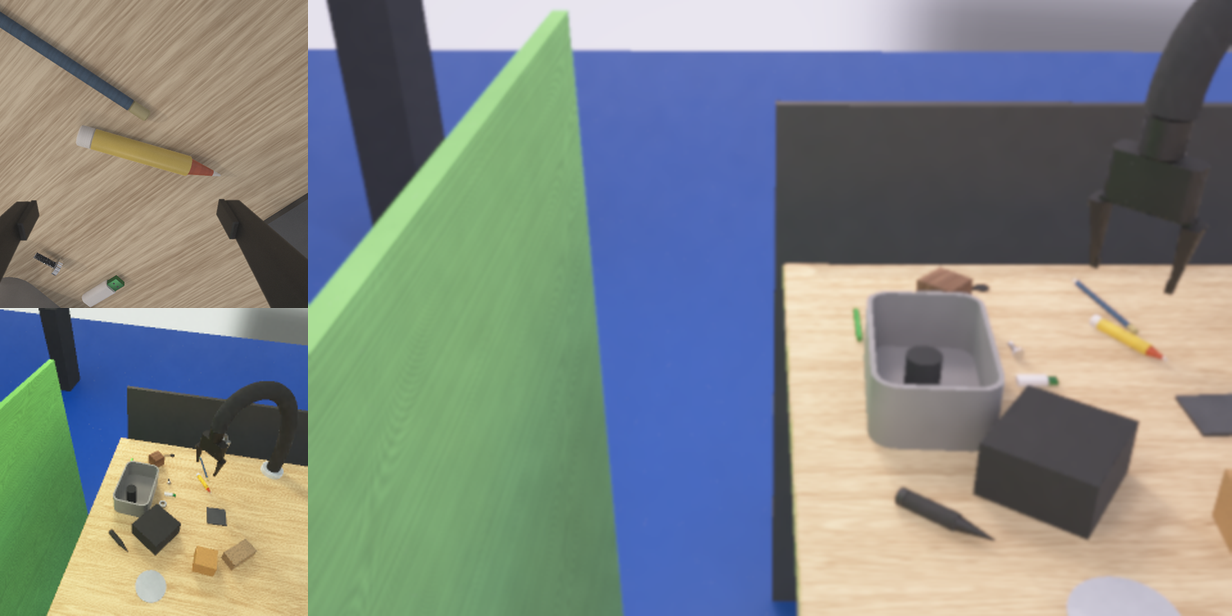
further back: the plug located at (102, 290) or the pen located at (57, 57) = the plug
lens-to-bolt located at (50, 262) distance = 21 centimetres
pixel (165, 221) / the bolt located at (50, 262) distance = 11 centimetres
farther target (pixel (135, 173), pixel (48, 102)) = pixel (135, 173)
